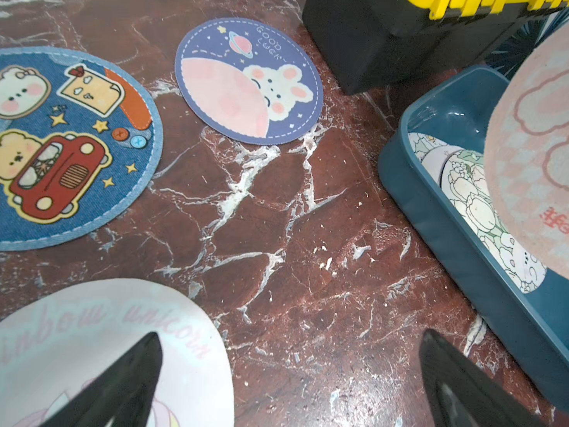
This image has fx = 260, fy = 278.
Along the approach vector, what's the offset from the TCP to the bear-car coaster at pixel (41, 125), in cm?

16.1 cm.

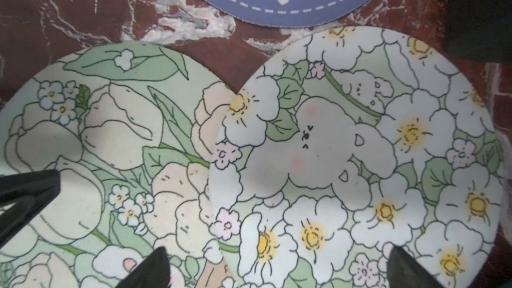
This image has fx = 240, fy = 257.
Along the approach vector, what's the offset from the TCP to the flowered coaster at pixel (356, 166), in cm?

6.1 cm.

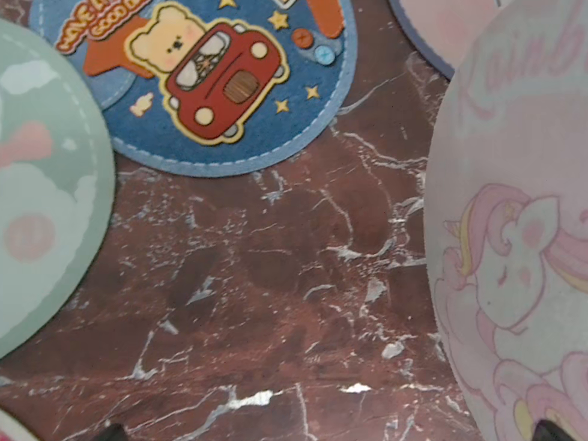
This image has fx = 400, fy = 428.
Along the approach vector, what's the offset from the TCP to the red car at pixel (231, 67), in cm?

18.2 cm.

